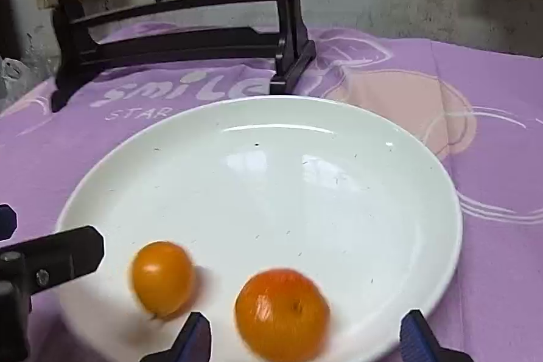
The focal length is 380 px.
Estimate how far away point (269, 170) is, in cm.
28.3
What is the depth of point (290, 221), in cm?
24.3
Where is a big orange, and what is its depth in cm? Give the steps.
Pixel: (280, 310)
Opposite edges: (236, 300), (325, 330)
Span in pixels = sqrt((325 - 236)^2 + (330 - 300)^2) = 94 px
True span: about 4.2 cm
Distance from the camera = focal length * true span / span in pixels = 380 * 4.2 / 94 = 17.0 cm
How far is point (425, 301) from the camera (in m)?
0.16
